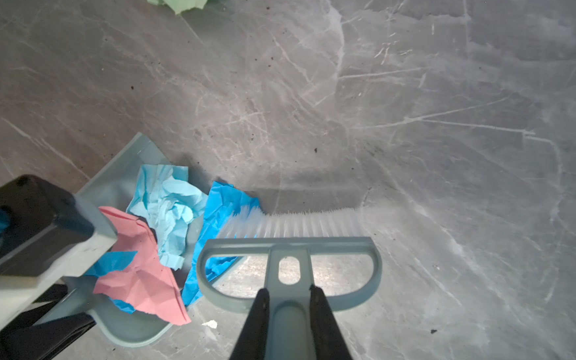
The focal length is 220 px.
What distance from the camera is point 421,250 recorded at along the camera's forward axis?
0.596ft

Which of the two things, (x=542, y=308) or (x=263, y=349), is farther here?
(x=542, y=308)

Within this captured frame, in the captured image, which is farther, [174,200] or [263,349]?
[174,200]

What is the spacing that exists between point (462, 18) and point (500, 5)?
29mm

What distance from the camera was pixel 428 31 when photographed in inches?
6.61

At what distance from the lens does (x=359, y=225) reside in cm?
18.2

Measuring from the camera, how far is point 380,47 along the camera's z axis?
0.562ft

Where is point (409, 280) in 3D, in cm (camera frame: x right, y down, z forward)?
(10.0, 7.8, 18.4)

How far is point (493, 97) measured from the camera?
16.8 cm

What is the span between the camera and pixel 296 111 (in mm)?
180

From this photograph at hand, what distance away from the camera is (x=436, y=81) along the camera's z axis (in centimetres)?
17.0

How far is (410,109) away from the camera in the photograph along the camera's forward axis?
0.569 feet

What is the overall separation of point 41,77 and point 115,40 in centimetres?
7.5

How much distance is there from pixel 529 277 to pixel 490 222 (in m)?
0.052

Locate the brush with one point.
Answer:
(289,244)

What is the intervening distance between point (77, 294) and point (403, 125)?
28.3 cm

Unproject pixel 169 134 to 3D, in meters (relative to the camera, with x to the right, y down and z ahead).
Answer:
(-0.101, -0.036, 0.189)
